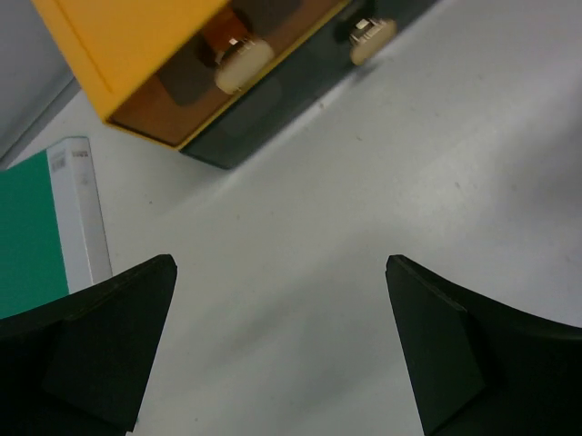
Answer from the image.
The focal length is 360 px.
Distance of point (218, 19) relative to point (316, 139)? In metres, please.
0.146
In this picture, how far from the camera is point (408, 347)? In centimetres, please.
12.2
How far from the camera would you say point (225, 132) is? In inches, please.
10.8
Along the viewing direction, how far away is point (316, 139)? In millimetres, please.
314
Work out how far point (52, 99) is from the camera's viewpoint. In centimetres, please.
41.5
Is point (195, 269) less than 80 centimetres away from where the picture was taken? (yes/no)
yes
